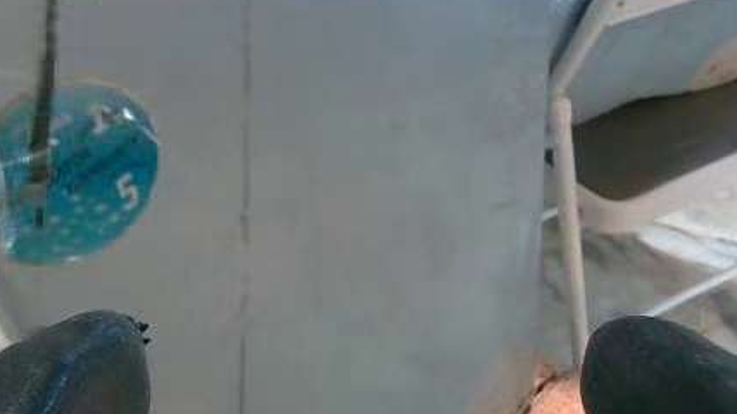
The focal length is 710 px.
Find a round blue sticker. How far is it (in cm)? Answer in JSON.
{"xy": [62, 175], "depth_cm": 26.8}
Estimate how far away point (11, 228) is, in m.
0.262
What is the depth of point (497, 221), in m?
0.597
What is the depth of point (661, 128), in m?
0.859
